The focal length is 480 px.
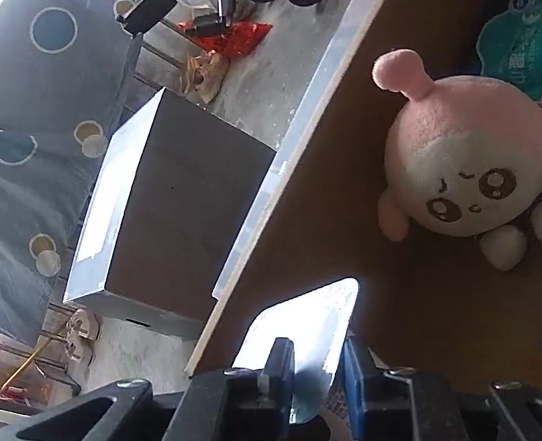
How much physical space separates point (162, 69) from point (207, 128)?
3.720 feet

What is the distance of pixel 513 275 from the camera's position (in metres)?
0.251

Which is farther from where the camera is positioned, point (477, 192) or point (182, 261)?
point (182, 261)

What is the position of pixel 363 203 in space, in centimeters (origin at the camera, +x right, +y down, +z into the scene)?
(5.3, -1.0, 27.8)

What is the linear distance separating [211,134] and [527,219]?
3.847 ft

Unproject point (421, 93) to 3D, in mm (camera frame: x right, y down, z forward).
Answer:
(76, -66, 236)

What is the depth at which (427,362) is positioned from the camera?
274 mm

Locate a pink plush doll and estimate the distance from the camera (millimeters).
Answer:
(469, 166), 223 millimeters

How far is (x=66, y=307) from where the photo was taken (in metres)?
2.305

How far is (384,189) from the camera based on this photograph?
11.06 inches

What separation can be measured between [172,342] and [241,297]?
148.1 centimetres

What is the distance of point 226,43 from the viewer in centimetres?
199.3

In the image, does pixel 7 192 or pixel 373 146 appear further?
pixel 7 192

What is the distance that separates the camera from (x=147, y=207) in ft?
3.940

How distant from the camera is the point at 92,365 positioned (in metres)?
2.225

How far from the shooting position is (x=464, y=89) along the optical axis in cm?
23.2

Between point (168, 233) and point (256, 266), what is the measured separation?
3.285 feet

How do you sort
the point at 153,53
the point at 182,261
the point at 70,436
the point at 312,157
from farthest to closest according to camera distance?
the point at 153,53 > the point at 182,261 > the point at 312,157 > the point at 70,436
